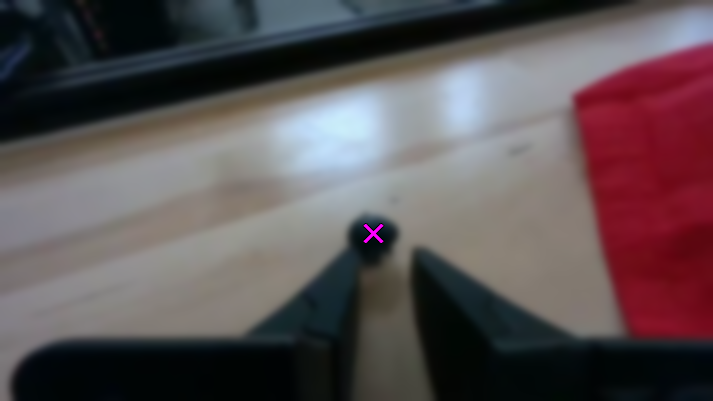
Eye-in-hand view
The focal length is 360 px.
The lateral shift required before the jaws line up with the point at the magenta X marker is 0.006 metres left.
